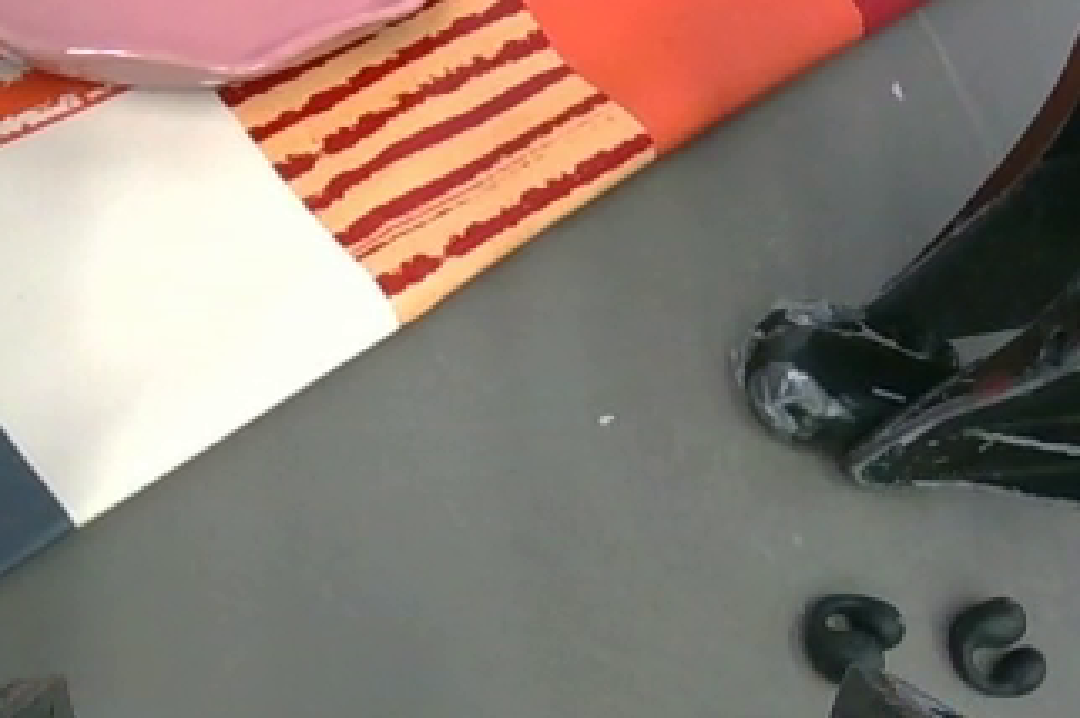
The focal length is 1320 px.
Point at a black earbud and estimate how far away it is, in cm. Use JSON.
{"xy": [984, 629], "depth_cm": 34.2}
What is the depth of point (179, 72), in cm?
31.1
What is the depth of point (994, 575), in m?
0.362
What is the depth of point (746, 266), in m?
0.366
